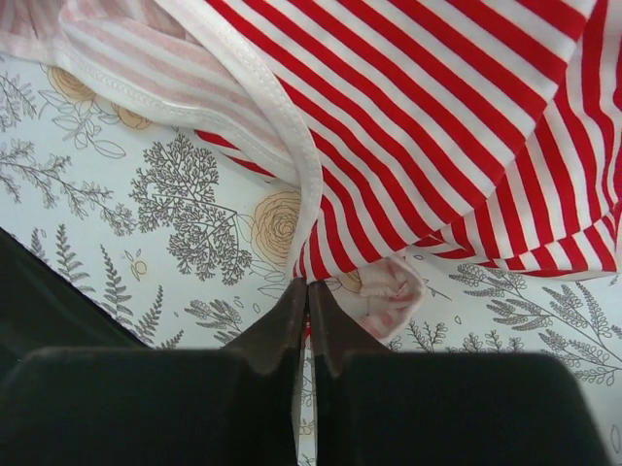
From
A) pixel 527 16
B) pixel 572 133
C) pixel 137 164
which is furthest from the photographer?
pixel 137 164

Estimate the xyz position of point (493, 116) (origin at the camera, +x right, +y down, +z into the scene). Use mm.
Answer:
(54, -36, 113)

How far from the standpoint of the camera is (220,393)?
34mm

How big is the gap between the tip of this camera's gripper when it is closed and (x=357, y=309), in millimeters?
53

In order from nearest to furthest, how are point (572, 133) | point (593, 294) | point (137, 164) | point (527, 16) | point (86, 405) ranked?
point (86, 405) < point (527, 16) < point (572, 133) < point (593, 294) < point (137, 164)

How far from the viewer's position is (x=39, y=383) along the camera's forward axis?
3.2 cm

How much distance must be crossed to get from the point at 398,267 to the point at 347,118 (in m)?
0.07

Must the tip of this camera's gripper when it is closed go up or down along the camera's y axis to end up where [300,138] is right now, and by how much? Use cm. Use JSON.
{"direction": "up", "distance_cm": 5.8}

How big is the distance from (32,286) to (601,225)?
0.985ft

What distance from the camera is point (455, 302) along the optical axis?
0.601 feet

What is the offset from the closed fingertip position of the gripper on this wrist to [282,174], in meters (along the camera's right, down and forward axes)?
(-0.012, -0.047, 0.022)

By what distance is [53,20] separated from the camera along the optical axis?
205 mm

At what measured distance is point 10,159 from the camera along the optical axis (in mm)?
226

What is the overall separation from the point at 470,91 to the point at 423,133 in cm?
1.9

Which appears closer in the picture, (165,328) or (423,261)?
(423,261)

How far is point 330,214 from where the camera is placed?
0.511 feet

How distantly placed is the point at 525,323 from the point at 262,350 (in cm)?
14.9

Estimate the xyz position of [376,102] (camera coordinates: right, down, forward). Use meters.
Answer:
(0.023, -0.047, 0.134)

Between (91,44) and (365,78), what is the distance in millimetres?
121

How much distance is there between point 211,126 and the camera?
17.1 cm

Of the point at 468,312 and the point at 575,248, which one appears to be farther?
the point at 468,312

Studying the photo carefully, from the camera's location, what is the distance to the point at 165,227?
210 millimetres

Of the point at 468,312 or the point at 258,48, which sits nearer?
the point at 258,48

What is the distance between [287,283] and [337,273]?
5.0 centimetres

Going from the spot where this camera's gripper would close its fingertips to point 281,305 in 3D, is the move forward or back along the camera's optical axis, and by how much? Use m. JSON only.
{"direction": "back", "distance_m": 0.038}

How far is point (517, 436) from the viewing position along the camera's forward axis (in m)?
0.03

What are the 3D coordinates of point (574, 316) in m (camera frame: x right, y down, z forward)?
(0.120, 0.036, 0.172)
